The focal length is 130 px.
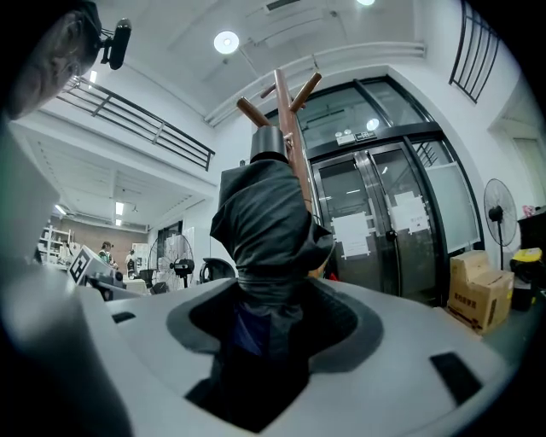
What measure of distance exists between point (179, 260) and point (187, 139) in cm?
257.3

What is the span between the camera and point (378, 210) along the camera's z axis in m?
1.38

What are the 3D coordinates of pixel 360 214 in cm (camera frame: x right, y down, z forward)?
(113.6, -3.1, 150.2)

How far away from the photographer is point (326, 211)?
1.72 metres

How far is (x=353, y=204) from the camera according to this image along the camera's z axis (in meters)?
1.57

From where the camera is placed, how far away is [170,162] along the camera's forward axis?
1710 mm

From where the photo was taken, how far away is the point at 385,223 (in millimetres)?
1319

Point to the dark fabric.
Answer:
[269,222]

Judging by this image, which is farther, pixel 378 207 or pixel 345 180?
pixel 345 180

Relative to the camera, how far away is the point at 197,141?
2.44 m

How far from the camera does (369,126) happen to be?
1635 mm

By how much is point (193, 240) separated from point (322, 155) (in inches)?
102.62

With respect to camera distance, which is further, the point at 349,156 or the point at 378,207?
the point at 349,156

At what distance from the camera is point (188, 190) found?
2146 mm

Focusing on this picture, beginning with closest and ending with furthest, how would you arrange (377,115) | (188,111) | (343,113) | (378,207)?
1. (378,207)
2. (377,115)
3. (343,113)
4. (188,111)

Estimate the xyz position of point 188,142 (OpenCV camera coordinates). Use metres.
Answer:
(-1.836, -1.610, 2.283)

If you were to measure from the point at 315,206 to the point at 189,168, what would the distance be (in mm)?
2276

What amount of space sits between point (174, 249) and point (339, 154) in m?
3.53
